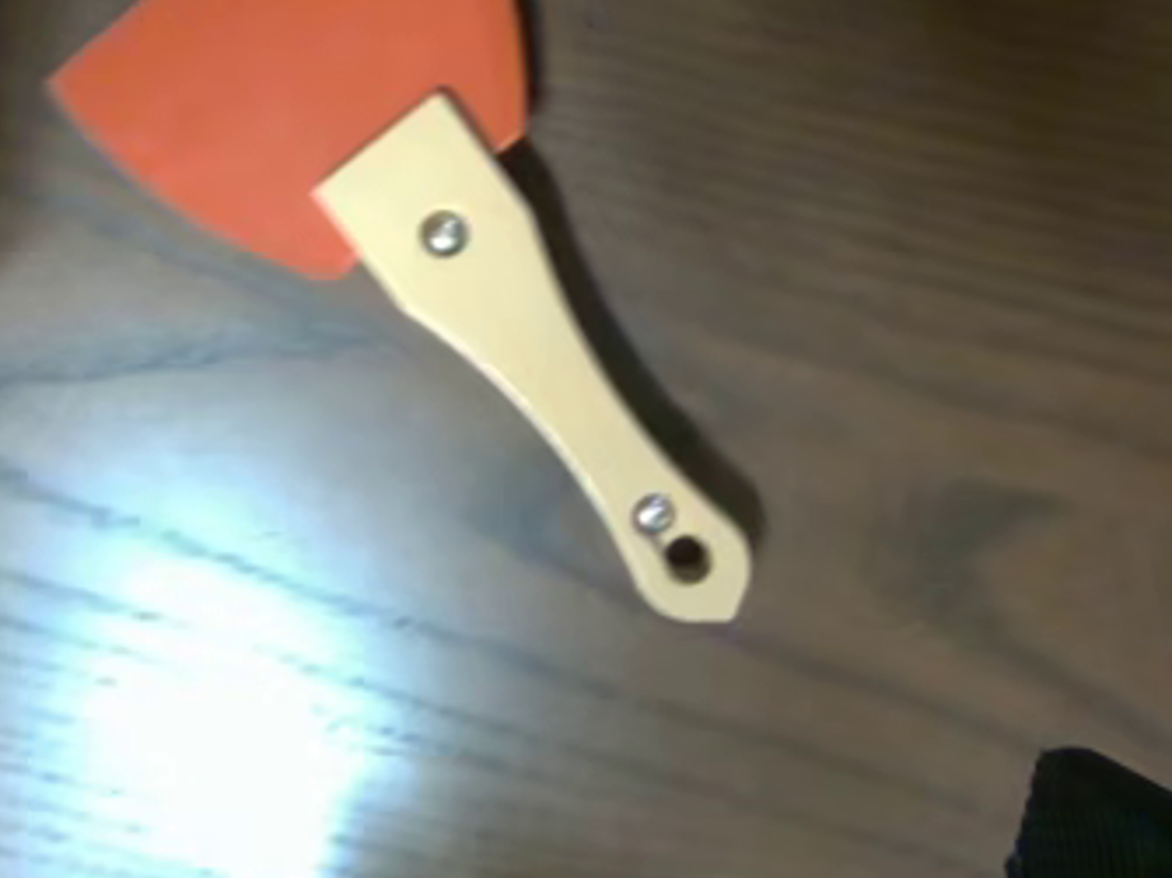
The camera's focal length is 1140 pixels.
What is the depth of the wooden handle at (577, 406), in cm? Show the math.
Physical size ≈ 12.9 cm
Edge pixels: (378, 141), (733, 614)
Apparent size = √((733 - 378)² + (614 - 141)²) = 591 px
Distance = focal length × physical size / apparent size = 1140 × 12.9 / 591 = 24.9 cm
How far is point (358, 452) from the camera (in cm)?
26.5
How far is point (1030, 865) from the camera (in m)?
0.093
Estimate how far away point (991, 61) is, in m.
0.241
